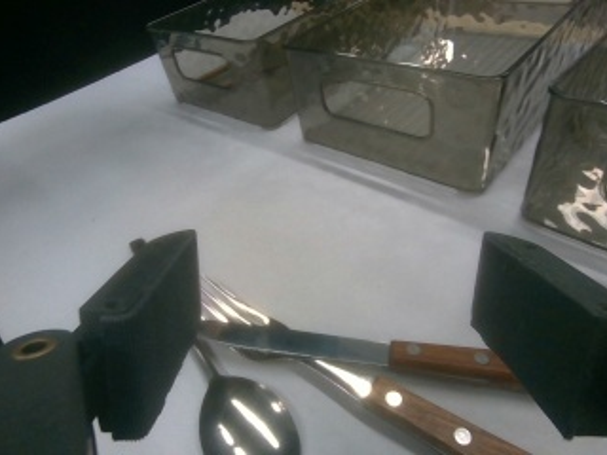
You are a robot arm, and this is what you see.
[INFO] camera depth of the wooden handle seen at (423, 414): 154 millimeters.
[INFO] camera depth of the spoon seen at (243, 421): 174 millimeters.
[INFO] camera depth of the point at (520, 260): 84 millimeters.
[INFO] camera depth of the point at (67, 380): 55 millimeters.
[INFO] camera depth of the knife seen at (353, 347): 183 millimeters.
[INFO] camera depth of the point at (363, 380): 175 millimeters.
